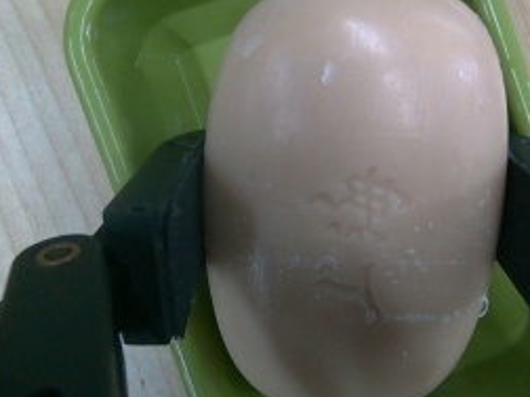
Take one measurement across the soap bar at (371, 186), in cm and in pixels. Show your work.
Actual span ≈ 5.5 cm
Endpoints: (205, 186), (501, 186)
Span in the image = 501 - 205 = 296 px
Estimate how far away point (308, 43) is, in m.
0.07
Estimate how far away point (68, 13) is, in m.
0.09
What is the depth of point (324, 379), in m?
0.08
